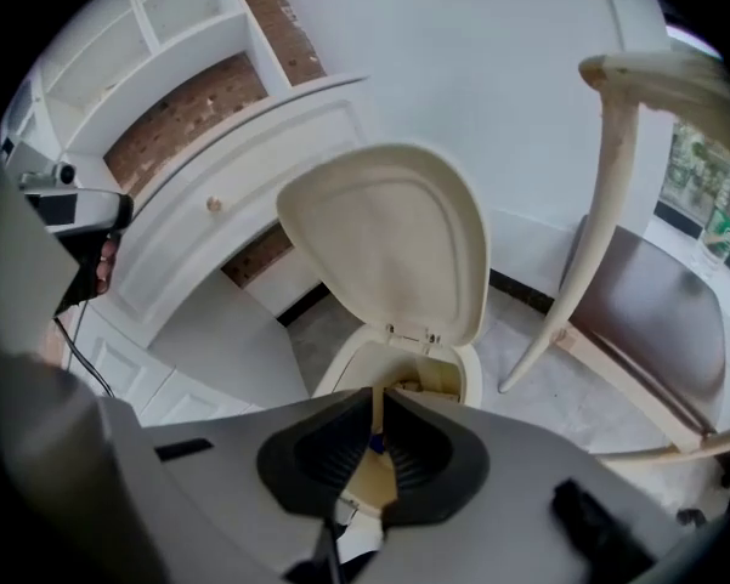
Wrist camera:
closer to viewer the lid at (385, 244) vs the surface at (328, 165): surface at (328, 165)
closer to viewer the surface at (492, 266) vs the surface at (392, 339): surface at (392, 339)
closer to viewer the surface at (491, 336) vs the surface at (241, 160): surface at (241, 160)
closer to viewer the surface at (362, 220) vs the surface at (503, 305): surface at (362, 220)
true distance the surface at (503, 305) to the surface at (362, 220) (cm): 72
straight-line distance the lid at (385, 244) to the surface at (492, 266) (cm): 68
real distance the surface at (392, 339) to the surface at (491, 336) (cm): 50
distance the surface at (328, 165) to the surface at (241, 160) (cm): 21
